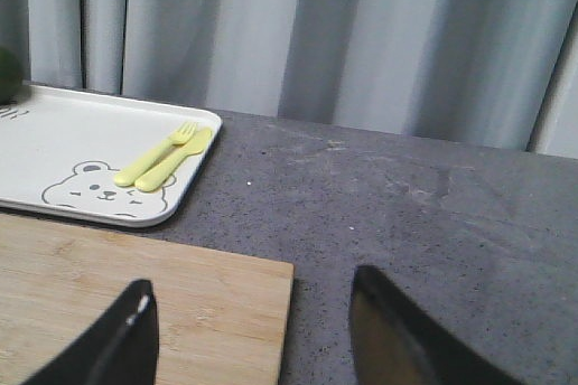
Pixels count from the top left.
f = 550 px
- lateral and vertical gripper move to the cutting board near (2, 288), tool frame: left by 16.9 centimeters and down by 13.9 centimeters
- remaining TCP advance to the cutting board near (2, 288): 22.1 centimeters
